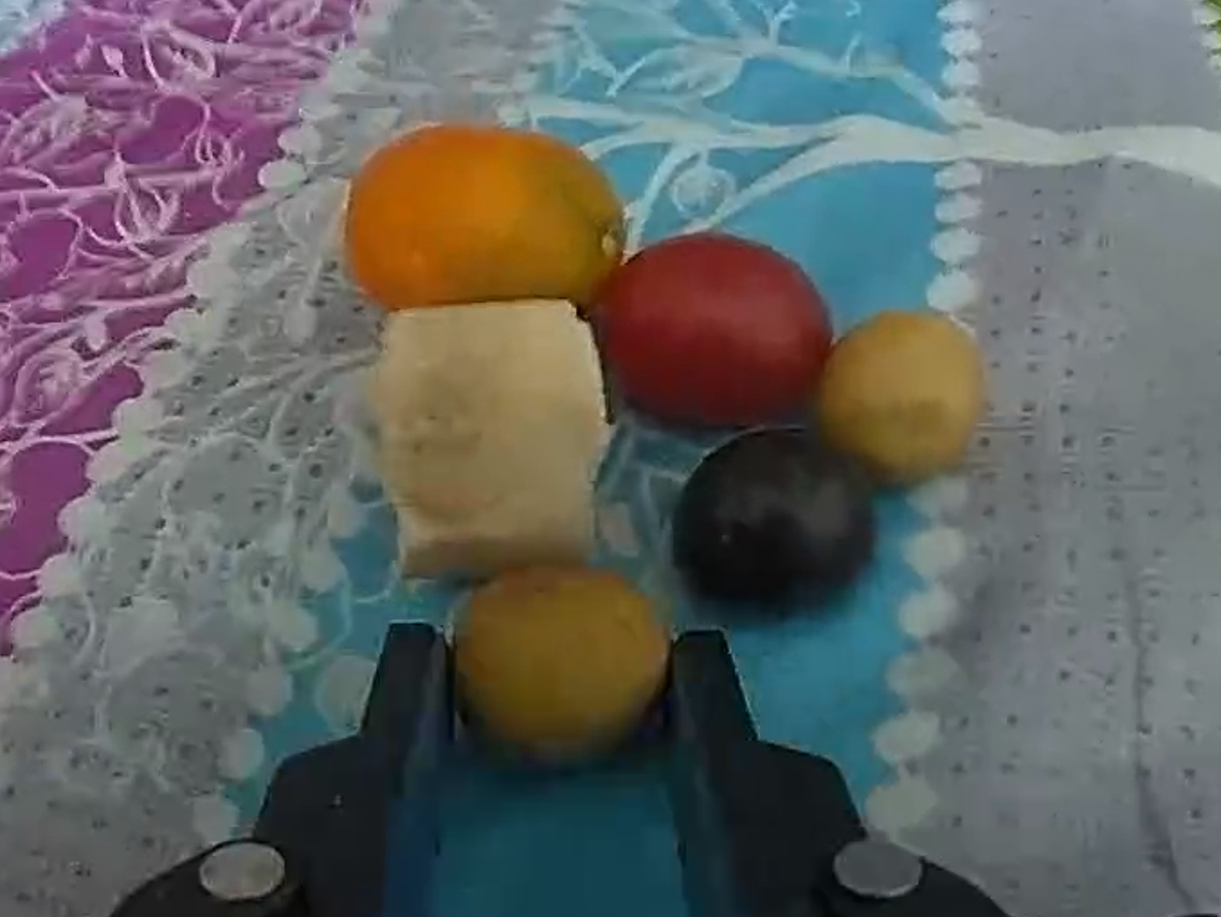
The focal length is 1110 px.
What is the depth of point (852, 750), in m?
0.120
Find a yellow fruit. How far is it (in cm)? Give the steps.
Pixel: (560, 663)
Opposite edges: (558, 569), (568, 763)
Apparent span = √((568 - 558)² + (763 - 569)²) = 194 px
True span ≈ 2.1 cm
Distance from the camera = focal length × true span / apparent span = 1110 × 2.1 / 194 = 12.0 cm
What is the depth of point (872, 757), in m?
0.119
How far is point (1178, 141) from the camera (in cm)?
17.2
